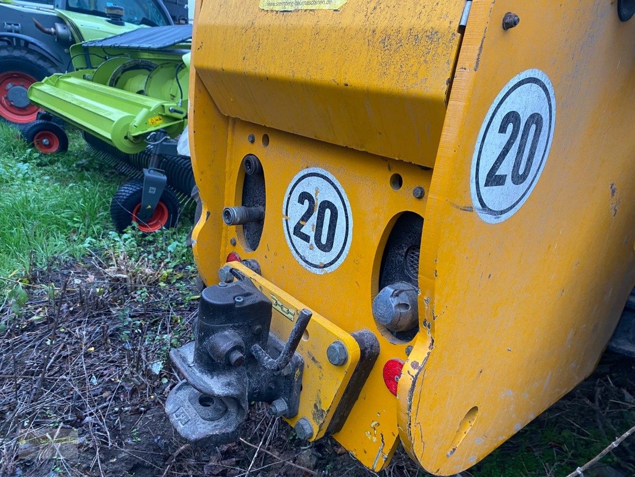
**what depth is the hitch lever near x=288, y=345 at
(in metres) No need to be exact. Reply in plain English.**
The depth of the hitch lever near x=288, y=345 is 1.11 m.

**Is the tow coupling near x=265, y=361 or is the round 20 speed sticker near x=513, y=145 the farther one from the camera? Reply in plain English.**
Between the tow coupling near x=265, y=361 and the round 20 speed sticker near x=513, y=145, the one lying at greater depth is the tow coupling.

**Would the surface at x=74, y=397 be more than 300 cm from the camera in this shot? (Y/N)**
N

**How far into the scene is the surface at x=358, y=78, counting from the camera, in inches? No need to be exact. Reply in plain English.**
The camera sees the surface at x=358, y=78 at a depth of 40 in.

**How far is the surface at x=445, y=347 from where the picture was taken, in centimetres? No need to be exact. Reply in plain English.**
The estimated depth of the surface at x=445, y=347 from the camera is 101 cm.

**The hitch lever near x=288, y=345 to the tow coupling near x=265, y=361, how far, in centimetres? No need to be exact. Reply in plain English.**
From the hitch lever near x=288, y=345 to the tow coupling near x=265, y=361 it is 5 cm.

